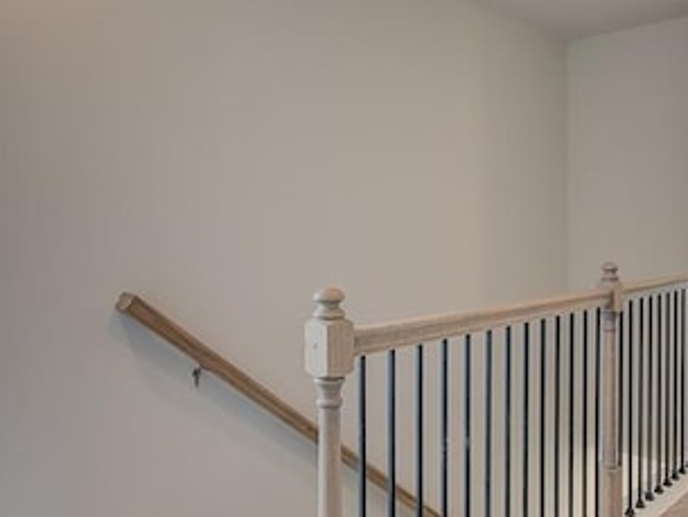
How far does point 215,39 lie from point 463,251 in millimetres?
1679

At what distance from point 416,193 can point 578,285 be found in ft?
5.17

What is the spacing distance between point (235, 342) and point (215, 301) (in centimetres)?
17

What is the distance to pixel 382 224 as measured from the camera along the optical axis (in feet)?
9.86

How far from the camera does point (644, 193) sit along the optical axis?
383 centimetres

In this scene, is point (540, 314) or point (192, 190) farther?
point (192, 190)

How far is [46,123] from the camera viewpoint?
2030 mm

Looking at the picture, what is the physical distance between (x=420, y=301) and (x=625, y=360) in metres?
0.97

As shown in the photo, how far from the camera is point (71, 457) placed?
210 cm

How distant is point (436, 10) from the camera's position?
10.6ft

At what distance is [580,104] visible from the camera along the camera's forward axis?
13.4 feet

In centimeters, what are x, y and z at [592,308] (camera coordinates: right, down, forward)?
(85, 17, 218)

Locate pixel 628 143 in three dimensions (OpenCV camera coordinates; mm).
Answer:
(1763, -712, 3884)

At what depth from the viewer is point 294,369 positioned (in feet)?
8.73

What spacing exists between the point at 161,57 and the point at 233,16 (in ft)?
1.13

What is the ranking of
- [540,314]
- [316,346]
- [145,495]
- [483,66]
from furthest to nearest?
[483,66]
[145,495]
[540,314]
[316,346]

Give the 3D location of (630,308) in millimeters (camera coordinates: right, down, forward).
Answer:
(1151, 197, 2536)

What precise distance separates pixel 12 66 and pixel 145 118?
40 centimetres

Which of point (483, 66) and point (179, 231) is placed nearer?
point (179, 231)

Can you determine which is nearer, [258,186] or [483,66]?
[258,186]

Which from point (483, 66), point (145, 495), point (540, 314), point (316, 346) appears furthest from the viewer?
point (483, 66)

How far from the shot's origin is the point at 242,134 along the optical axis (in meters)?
2.48

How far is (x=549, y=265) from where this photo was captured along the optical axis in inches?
158
